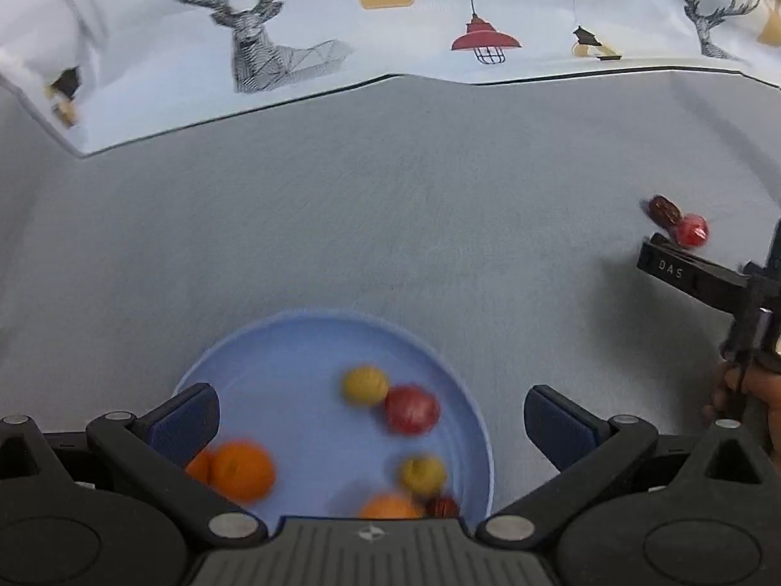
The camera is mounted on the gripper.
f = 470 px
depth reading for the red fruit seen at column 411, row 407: 26 centimeters
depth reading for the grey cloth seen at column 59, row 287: 31 centimeters
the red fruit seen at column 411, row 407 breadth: 3 centimeters
